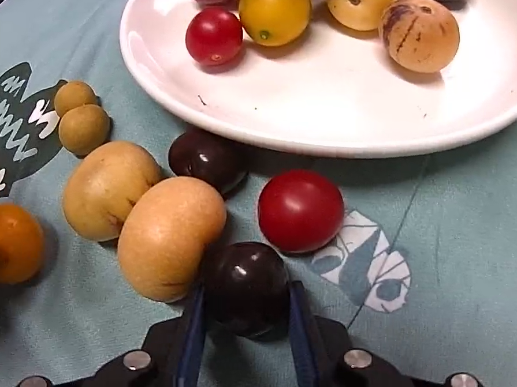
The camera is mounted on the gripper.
Which side of the tan fruit at <170, 239> needs a block so the red tomato at <300, 210> can't slide sideways into it, right or left, from the camera's view?
right
In image coordinates where x increases rightward, what sign, positive or negative, does the horizontal displacement from the tan fruit at <170, 239> to the dark plum have?
positive
Suppose the planner flips the frame vertically. Which side, left or right, holds the white plate at <369, 115>?
right
